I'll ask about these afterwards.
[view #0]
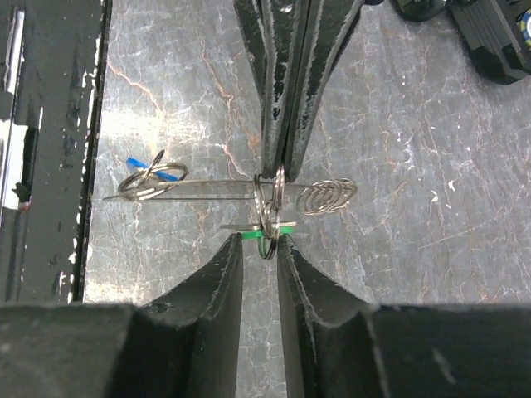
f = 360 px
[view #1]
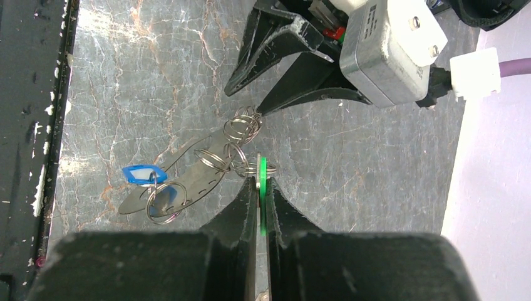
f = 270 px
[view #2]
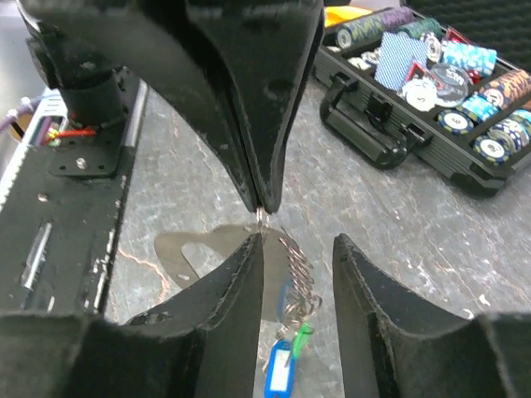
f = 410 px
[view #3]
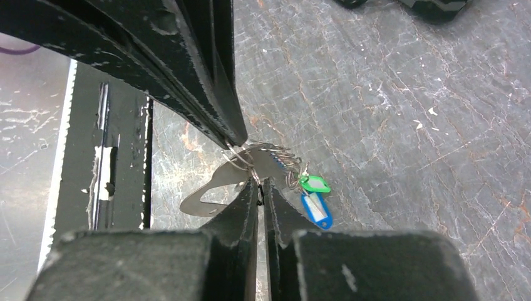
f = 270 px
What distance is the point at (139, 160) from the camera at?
Roughly 13.5 in.
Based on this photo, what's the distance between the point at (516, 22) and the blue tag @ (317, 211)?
Around 14.0 in, point to point.
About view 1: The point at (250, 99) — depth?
Looks like 13.0 in.
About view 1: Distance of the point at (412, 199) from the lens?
It's 20.7 in away.
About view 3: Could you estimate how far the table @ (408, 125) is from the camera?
Roughly 12.5 in from the viewpoint.
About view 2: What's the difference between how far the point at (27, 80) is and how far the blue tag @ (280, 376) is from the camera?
Just about 10.1 in.
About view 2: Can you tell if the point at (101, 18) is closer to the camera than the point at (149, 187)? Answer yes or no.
yes
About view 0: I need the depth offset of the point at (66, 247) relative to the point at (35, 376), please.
Close to 10.4 in.
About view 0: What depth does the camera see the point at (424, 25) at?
Maybe 15.1 in.
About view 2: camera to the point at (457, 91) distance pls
About 18.9 in.
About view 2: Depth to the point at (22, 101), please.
Somewhere near 20.9 in.
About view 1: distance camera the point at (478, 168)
Estimated at 22.7 in.
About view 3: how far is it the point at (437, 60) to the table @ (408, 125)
approx 4.0 in
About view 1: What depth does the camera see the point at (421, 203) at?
21.4 in.
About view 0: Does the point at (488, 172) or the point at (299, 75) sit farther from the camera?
My answer is the point at (488, 172).
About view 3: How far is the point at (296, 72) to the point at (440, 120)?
I'd say 7.3 in.
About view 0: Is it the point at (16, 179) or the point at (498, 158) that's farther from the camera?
The point at (498, 158) is the more distant one.
